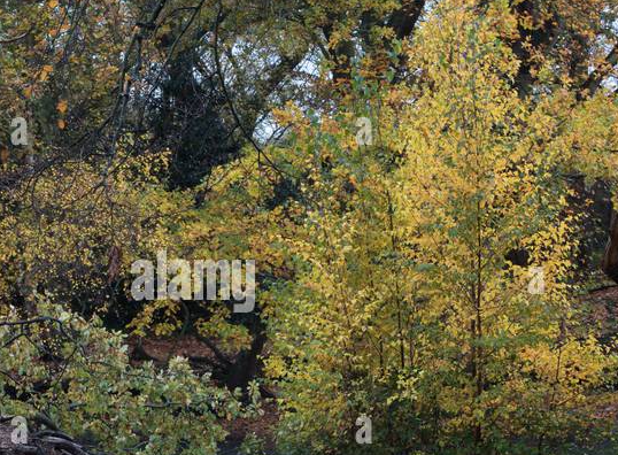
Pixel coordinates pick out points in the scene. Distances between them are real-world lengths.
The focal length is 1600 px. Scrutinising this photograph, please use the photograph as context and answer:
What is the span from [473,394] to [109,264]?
401 inches

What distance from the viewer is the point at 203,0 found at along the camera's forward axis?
897 cm

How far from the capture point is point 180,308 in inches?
1562

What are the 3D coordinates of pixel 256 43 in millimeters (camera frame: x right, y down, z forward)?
(-1157, -4031, 35516)

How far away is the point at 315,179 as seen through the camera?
24.5m

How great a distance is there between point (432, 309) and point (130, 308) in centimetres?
1540

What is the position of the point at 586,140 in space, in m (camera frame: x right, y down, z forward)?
(5.12, -1.59, 30.34)

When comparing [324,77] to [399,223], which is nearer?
[399,223]

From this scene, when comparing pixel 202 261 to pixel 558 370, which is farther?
pixel 202 261

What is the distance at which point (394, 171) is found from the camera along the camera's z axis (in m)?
24.1

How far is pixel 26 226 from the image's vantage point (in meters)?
31.2

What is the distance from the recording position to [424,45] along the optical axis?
972 inches

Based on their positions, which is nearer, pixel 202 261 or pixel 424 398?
pixel 424 398

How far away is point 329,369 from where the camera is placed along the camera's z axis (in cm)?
2428

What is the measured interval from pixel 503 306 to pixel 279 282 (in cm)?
418

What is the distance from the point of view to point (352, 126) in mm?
25386

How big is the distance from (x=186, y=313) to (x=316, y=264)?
1509 cm

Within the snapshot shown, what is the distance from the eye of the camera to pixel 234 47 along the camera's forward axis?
36.7 metres

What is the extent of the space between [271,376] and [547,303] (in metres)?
4.57

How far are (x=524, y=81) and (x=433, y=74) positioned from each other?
411 inches

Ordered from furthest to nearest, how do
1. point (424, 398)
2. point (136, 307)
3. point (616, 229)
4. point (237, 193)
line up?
point (136, 307), point (237, 193), point (424, 398), point (616, 229)

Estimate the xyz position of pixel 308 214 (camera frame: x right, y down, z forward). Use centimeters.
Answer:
(-1, -20, 2426)

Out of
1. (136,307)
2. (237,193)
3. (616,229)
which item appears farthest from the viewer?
(136,307)
